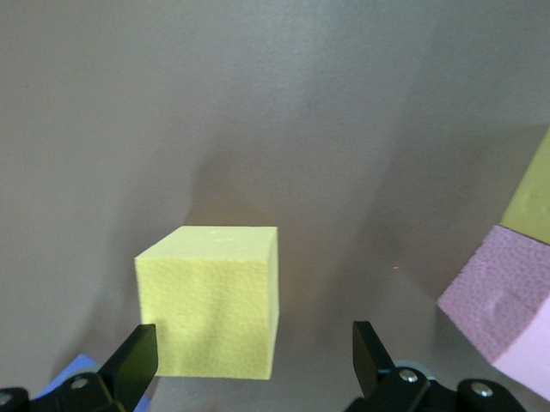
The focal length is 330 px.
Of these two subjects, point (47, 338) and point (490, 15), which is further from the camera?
point (47, 338)

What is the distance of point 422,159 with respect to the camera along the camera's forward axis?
192 millimetres

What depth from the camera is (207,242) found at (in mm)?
170

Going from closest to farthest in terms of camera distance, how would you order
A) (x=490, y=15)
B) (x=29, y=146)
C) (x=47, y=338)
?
1. (x=490, y=15)
2. (x=29, y=146)
3. (x=47, y=338)

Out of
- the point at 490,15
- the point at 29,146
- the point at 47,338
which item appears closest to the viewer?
the point at 490,15

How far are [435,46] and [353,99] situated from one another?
0.168ft

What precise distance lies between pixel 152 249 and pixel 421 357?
182mm

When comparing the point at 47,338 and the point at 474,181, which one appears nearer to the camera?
the point at 474,181

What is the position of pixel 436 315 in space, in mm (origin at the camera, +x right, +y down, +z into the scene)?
(101, 69, 210)

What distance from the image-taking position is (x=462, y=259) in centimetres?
20.2

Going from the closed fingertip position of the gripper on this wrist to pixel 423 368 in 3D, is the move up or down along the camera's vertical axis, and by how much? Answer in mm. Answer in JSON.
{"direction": "down", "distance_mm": 47}

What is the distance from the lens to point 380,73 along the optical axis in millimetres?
184

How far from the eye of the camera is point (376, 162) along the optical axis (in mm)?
194

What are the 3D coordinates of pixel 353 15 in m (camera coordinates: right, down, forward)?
(0.042, -0.105, 0.180)

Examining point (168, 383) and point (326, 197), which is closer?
point (326, 197)

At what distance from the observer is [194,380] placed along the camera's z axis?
23.1cm

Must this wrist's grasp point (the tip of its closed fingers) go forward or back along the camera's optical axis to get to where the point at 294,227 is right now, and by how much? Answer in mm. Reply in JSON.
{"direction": "forward", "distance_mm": 41}

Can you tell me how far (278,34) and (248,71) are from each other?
0.03 m

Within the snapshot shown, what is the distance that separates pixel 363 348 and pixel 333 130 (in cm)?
11.8

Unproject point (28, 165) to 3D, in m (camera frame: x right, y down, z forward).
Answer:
(-0.158, -0.027, 0.209)

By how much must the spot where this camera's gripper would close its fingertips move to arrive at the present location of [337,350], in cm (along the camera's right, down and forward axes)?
(5.1, 3.5, 5.5)

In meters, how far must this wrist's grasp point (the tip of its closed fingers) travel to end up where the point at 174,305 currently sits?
0.04

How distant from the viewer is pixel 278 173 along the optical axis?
0.20 m

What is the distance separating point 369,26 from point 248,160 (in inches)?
3.94

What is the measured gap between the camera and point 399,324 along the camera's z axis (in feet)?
0.70

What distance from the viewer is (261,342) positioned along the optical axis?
0.15 meters

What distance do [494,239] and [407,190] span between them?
2.28 inches
